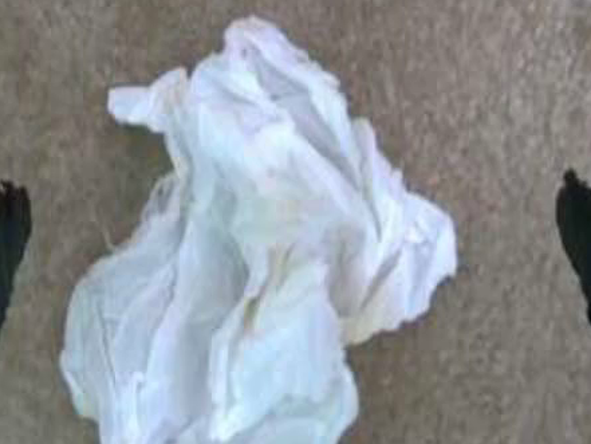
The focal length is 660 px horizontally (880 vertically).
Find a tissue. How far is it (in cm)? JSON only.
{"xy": [249, 358], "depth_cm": 15.9}
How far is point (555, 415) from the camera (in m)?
0.172
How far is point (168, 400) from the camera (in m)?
0.170
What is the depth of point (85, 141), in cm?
20.3
